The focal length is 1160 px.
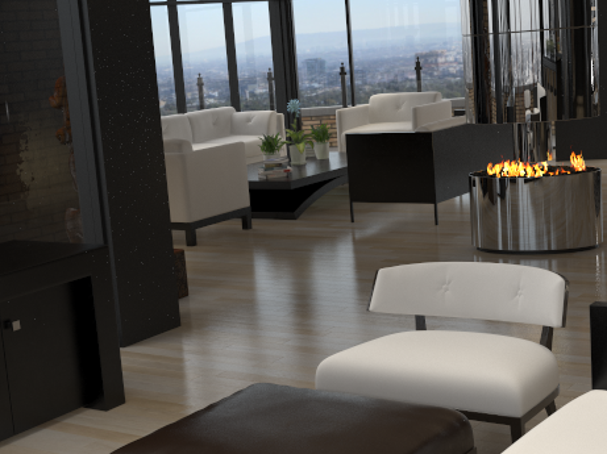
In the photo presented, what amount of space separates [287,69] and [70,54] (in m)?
8.50

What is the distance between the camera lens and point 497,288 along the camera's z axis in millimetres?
4418

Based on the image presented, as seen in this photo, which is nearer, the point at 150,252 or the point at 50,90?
the point at 50,90

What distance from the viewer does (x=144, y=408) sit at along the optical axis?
517 centimetres

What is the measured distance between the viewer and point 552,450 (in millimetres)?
2933

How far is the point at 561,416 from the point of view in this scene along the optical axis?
3.18 meters

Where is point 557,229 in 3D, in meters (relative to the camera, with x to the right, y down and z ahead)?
(1.69, 0.02, 7.83)

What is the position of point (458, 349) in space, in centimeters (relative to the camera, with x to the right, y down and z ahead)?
(55, 43, 411)

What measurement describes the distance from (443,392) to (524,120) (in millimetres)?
4137

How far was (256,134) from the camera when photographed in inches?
504

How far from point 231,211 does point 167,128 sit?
2791 mm

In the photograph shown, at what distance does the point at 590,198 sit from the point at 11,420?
14.7ft

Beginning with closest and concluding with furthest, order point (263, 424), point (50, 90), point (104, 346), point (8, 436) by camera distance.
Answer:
point (263, 424), point (8, 436), point (104, 346), point (50, 90)

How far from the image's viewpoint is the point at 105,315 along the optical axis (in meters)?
5.14

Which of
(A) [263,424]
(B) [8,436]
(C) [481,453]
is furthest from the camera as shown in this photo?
(B) [8,436]

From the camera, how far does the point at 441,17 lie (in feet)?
46.0

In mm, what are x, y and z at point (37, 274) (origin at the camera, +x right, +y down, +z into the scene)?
(-1108, 198, 4796)

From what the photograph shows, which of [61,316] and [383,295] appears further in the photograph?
[61,316]

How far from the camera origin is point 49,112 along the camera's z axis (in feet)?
19.3

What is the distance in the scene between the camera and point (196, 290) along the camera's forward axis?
298 inches

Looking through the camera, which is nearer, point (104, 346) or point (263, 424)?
point (263, 424)

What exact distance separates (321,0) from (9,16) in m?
8.95

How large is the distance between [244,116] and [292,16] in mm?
2090
